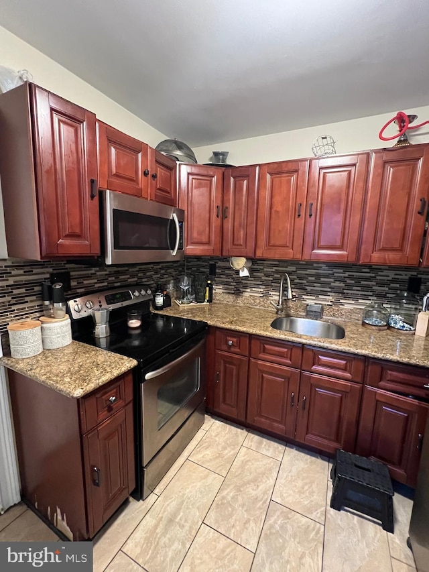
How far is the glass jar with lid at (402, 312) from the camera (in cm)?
177.9
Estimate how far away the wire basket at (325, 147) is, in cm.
191.7
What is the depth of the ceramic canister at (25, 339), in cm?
115.3
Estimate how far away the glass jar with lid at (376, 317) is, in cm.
183.1
